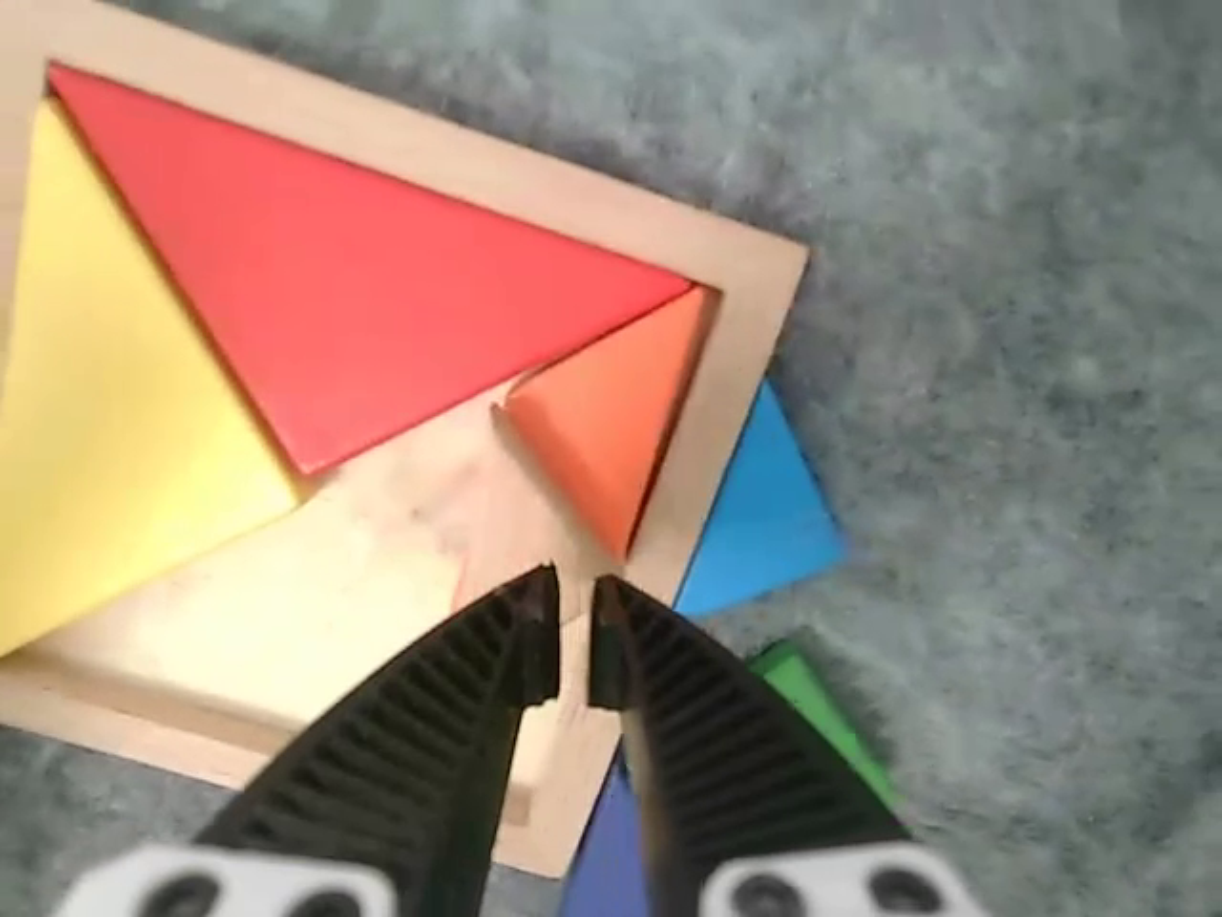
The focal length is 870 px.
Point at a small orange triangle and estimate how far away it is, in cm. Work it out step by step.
Pixel: (615, 430)
Edges: (530, 377), (673, 427)
Apparent span = √((673 - 530)² + (427 - 377)²) = 151 px
True span ≈ 2.4 cm
Distance = focal length · true span / apparent span = 870 · 2.4 / 151 = 13.8 cm
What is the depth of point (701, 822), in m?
0.083
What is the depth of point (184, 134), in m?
0.126
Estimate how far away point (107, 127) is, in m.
0.126
